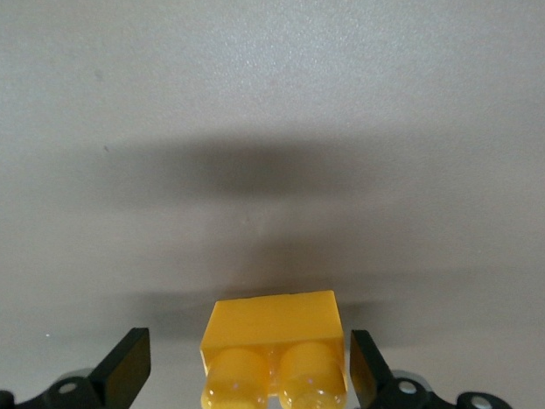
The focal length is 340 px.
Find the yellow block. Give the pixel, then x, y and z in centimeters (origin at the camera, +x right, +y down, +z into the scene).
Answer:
[272, 332], at (0.0, 5.7, 14.9)

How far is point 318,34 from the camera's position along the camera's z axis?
140 mm

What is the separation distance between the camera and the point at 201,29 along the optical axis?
5.55 inches

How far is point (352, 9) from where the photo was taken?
0.137m

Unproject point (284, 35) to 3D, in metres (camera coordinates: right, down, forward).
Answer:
(0.005, -0.070, 0.141)

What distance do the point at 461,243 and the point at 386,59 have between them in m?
0.094

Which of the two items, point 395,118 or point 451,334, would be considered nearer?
point 395,118

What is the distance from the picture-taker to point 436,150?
0.152 metres

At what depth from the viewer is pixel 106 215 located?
16.7cm

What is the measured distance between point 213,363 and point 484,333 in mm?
143

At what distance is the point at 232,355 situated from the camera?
14.0 cm

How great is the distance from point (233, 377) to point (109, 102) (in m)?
0.127

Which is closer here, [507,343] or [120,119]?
[120,119]

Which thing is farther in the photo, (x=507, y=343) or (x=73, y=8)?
(x=507, y=343)

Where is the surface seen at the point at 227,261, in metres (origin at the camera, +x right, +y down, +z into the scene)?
(-0.023, 0.029, 0.172)

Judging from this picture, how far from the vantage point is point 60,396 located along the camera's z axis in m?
0.098

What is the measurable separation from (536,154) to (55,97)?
21.7 centimetres

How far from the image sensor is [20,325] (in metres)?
0.187
